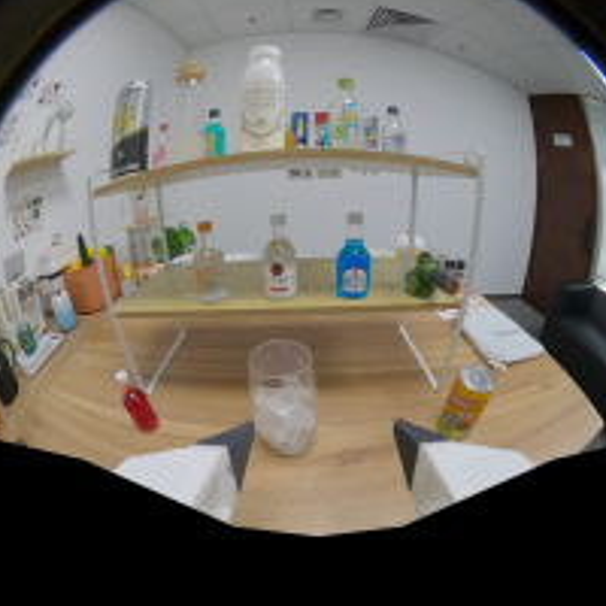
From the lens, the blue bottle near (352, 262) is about 29.1 cm away.
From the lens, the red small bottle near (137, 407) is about 27.8 cm away.
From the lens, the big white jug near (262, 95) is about 20.8 cm away.
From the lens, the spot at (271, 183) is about 189.4 cm away.
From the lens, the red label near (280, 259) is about 29.0 cm away.
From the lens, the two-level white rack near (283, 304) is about 30.3 cm away.
